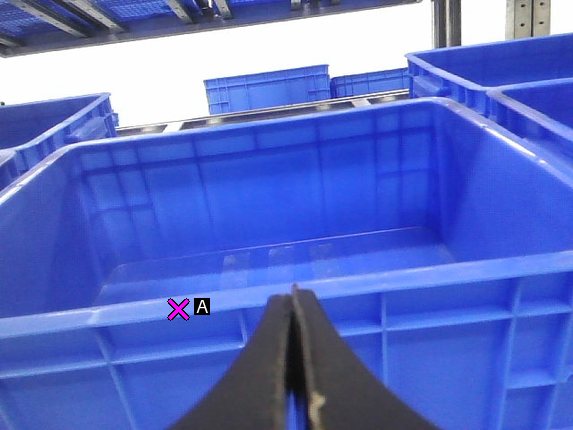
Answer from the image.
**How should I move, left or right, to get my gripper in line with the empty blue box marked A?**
left

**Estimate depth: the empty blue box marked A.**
20.9 centimeters

